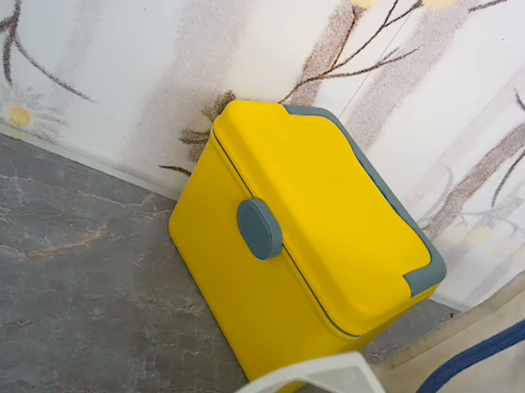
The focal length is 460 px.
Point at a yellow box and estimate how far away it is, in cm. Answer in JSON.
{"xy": [304, 248], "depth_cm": 33.9}
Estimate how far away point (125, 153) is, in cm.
49.2
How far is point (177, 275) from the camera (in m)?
0.438
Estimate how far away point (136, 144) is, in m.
0.488
